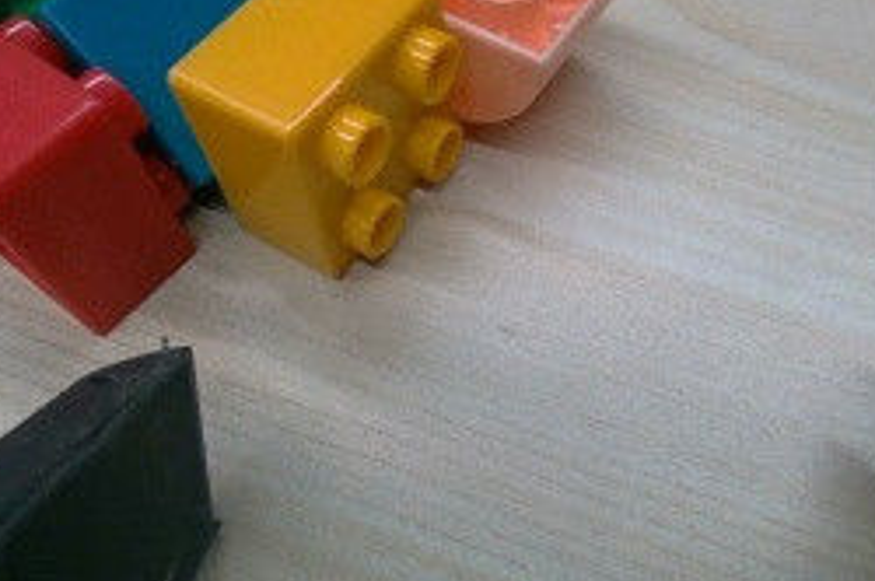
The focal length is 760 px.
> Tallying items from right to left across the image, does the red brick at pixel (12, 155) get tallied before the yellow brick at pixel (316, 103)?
no
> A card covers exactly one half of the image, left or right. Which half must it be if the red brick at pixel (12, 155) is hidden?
left
